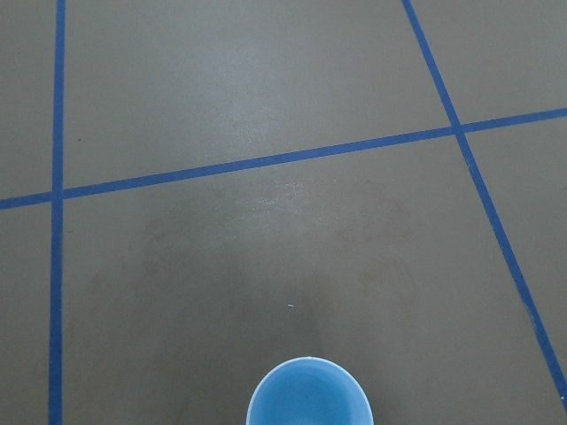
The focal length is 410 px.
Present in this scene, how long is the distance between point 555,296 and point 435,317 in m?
0.11

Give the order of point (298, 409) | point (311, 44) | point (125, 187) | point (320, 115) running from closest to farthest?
point (298, 409)
point (125, 187)
point (320, 115)
point (311, 44)

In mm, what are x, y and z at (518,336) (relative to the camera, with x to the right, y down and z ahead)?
(203, 108, 352)

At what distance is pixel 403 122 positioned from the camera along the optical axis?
427mm

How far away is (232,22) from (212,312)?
1.067 feet

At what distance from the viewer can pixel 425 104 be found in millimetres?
436

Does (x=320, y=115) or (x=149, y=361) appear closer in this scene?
(x=149, y=361)

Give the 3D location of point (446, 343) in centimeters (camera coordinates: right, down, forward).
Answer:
(13.9, 11.3, 34.8)

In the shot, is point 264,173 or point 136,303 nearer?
point 136,303

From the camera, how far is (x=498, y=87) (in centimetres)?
44.8

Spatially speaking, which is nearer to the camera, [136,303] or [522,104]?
[136,303]

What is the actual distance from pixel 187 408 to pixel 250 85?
315 mm

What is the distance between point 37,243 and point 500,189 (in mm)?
440

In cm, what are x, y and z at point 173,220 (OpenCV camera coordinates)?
(-10.2, 0.9, 37.9)

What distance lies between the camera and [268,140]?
41.4 centimetres

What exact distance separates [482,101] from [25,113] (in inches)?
18.86

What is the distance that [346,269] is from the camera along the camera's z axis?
36.8 cm

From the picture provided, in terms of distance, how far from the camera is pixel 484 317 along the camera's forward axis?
0.36m

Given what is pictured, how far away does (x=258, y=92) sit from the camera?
0.43 meters

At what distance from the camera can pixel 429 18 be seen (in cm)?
48.0

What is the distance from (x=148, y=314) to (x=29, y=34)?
347 millimetres

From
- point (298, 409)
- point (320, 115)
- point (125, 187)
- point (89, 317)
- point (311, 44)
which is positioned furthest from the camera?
point (311, 44)

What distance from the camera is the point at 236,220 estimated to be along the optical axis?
0.38 m
